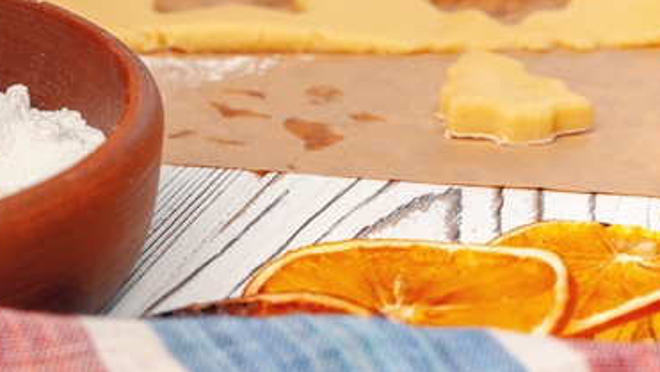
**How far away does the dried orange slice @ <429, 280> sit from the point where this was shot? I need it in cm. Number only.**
48.0

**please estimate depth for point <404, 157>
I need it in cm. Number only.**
58.0

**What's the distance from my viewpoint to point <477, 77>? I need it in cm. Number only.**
61.1

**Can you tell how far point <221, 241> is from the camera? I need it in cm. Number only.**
53.0

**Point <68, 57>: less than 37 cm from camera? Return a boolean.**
False

